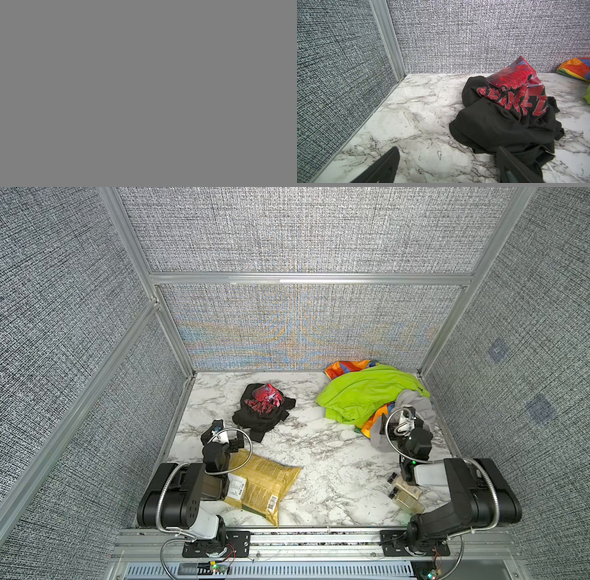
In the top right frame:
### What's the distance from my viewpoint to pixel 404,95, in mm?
364 mm

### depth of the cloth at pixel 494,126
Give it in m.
0.166 m

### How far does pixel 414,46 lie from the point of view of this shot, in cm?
47.7 cm

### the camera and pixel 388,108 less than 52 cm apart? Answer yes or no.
yes

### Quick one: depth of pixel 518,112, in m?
0.177 m

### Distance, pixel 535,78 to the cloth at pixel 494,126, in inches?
4.3 in

